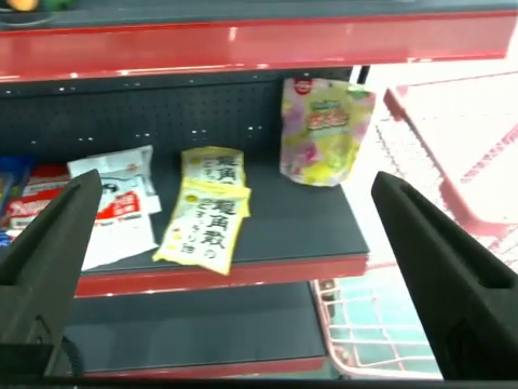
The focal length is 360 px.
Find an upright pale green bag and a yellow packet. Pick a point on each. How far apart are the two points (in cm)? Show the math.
Upright pale green bag: pixel (323, 128), depth ≈ 67.0 cm
Yellow packet: pixel (207, 211), depth ≈ 66.3 cm
Offset across the image ≈ 26.8 cm
Depth offset = 67.0 − 66.3 = 0.7 cm
Total distance = √(offset across the image² + depth offset²) = √(26.8² + 0.7²) = 26.8 cm
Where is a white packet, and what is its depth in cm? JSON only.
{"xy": [118, 205], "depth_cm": 65.2}
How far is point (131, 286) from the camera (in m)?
0.617
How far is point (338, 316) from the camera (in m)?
1.020
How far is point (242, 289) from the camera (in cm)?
100.3
